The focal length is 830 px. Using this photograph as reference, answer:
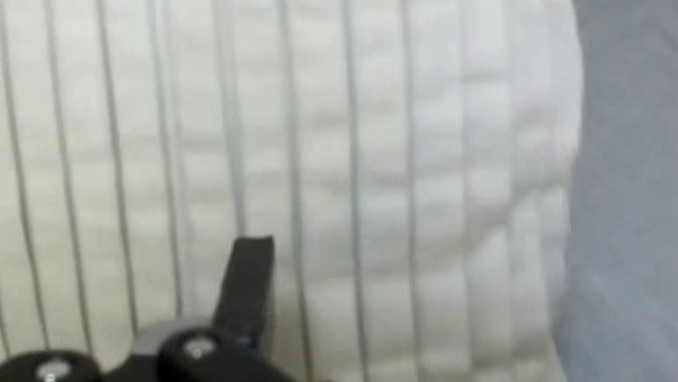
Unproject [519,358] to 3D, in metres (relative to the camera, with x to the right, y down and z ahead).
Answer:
(0.044, 0.041, 0.202)

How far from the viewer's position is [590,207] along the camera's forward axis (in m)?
0.289

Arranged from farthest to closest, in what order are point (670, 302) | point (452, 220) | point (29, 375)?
point (670, 302), point (452, 220), point (29, 375)

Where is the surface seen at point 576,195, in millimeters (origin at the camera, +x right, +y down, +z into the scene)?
(82, 2, 289)

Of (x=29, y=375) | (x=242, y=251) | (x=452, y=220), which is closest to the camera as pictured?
(x=29, y=375)

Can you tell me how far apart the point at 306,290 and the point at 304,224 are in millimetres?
15

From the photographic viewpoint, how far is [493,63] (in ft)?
0.612

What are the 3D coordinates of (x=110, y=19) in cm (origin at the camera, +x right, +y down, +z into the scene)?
(-5.0, -3.8, 18.0)

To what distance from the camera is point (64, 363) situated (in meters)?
0.108

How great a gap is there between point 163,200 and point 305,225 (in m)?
0.033

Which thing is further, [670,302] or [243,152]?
[670,302]

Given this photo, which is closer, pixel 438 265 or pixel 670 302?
pixel 438 265

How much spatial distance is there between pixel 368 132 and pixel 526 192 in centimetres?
4.2

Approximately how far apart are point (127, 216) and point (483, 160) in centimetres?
8.2

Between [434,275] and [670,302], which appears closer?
[434,275]

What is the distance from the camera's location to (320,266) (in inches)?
7.27

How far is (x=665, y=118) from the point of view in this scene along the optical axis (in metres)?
0.269

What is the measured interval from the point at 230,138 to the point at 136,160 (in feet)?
0.072

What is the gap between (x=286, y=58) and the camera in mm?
179

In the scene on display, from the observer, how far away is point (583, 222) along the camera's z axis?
0.956 feet

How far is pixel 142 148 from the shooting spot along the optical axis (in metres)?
0.184

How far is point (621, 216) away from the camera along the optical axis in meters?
0.286

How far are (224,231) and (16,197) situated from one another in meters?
0.052
